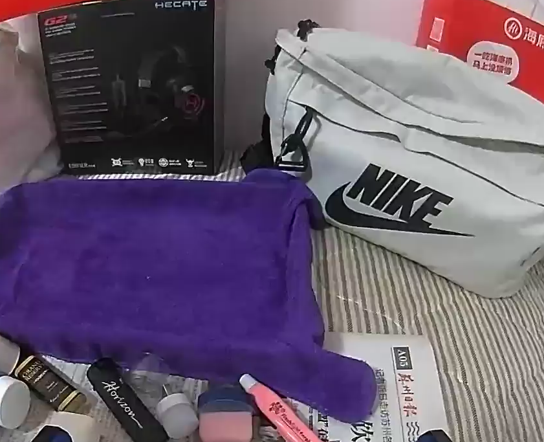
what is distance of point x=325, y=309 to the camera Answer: From where the picture was taken, point x=325, y=309 is about 12.8 in away.
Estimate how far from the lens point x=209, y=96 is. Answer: The z-distance from the camera to point x=209, y=96 is 17.5 in.
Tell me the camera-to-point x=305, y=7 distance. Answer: Point x=305, y=7 sits 18.3 in from the camera.
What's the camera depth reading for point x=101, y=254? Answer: Point x=101, y=254 appears at a camera distance of 14.1 in.
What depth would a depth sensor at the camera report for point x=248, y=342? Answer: Relative to the camera, point x=248, y=342 sits at a depth of 9.7 in.
